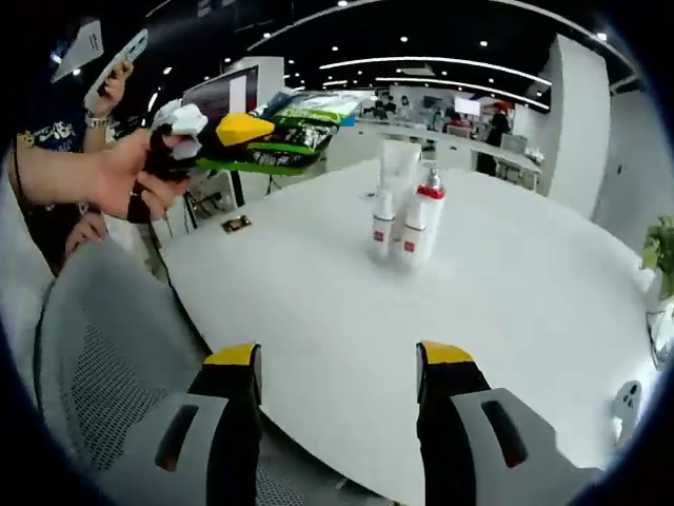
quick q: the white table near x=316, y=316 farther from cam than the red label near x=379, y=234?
nope
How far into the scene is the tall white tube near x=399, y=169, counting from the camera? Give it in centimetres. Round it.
29 centimetres
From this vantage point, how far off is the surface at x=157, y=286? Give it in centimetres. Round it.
26 centimetres
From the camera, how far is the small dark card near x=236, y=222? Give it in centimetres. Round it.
48 centimetres
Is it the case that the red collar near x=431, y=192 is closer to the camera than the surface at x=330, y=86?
yep
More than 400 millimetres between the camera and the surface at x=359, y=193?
yep
